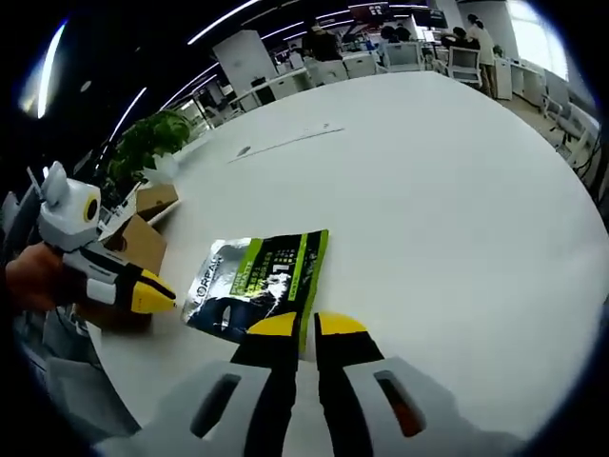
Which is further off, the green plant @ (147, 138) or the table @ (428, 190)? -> green plant
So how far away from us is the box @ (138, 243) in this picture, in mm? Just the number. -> 247
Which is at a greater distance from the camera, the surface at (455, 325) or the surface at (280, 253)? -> surface at (280, 253)
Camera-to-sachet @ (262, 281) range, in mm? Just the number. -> 186
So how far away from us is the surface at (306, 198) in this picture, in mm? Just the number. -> 252
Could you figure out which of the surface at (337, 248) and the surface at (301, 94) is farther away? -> surface at (301, 94)
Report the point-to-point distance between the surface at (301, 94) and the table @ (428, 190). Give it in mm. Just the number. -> 775
